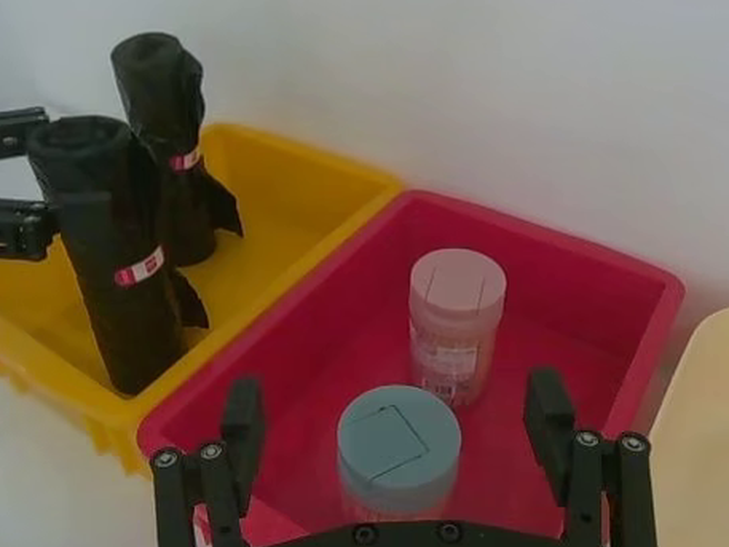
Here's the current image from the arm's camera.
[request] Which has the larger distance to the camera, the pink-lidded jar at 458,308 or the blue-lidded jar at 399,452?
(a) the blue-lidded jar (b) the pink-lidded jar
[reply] (b)
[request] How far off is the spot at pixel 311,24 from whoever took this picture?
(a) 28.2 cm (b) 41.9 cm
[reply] (b)
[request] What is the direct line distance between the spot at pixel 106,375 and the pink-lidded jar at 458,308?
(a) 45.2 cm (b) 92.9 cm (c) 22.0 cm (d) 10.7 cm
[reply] (c)
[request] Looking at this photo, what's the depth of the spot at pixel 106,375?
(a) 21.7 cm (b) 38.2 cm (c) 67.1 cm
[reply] (b)
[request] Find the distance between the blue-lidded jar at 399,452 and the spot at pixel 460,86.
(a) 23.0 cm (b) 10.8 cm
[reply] (a)
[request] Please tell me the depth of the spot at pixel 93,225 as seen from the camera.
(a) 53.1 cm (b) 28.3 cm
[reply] (b)
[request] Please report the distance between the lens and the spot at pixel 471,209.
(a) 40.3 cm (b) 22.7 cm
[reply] (a)
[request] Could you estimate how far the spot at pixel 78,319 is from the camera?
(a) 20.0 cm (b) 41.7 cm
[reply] (b)
